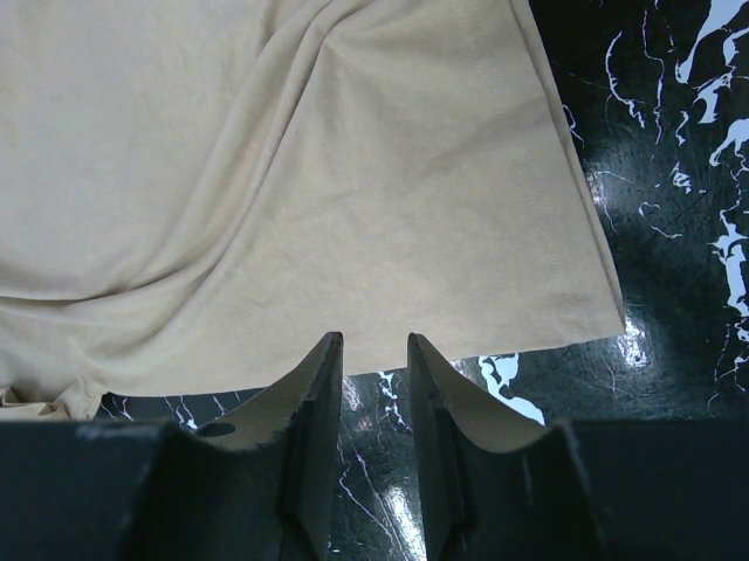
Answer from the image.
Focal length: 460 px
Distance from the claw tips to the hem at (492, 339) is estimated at five inches.
